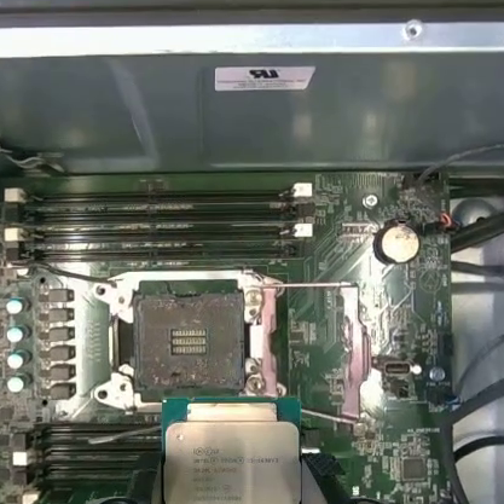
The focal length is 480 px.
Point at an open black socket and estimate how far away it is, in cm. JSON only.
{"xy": [189, 341], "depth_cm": 25.7}
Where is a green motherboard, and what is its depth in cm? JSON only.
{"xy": [400, 401], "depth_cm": 26.1}
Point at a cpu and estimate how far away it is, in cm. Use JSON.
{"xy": [229, 485], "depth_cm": 15.2}
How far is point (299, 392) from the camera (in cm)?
26.1
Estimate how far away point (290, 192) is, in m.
0.249
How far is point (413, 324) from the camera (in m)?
0.261
